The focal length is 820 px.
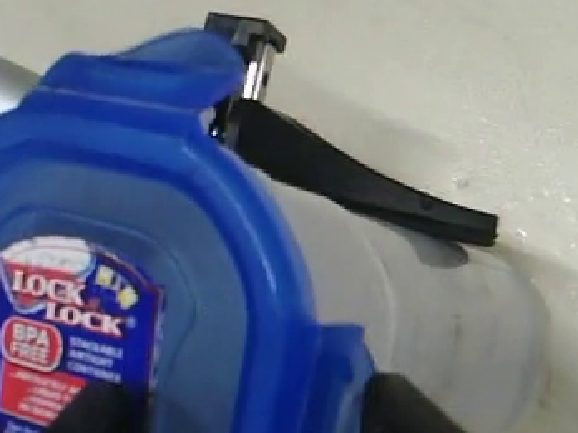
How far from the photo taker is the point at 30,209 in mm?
127

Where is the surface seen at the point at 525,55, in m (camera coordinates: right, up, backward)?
(0.075, 0.051, -0.273)

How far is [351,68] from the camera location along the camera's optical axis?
0.298m

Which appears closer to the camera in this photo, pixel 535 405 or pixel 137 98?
pixel 137 98

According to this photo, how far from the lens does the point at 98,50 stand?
0.348 meters

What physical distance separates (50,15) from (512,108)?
0.206m

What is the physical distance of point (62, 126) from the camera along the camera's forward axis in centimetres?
12.4

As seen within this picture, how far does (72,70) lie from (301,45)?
18.4 centimetres

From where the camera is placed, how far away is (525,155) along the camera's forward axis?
26.8 centimetres

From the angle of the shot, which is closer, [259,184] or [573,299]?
[259,184]

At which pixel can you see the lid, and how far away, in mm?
[102,334], 118 mm

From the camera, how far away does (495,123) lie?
0.273m

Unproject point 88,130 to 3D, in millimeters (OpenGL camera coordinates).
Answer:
(-30, 13, -122)

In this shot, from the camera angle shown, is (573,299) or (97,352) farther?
(573,299)

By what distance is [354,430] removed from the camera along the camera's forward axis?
117mm

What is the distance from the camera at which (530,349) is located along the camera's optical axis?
248mm

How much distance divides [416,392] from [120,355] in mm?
42
